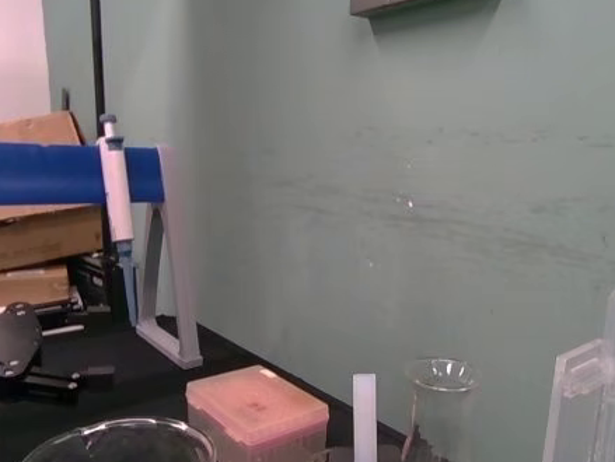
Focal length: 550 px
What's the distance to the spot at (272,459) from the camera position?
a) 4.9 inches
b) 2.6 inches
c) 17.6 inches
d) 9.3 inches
c)
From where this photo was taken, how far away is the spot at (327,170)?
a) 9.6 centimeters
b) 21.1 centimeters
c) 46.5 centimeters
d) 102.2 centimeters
d)
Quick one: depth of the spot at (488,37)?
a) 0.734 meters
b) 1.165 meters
a)
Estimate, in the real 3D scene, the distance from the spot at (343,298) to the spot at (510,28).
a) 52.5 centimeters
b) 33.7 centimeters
a)
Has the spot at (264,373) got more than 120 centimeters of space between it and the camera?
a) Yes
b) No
b)
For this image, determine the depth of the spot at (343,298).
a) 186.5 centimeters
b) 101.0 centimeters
b)
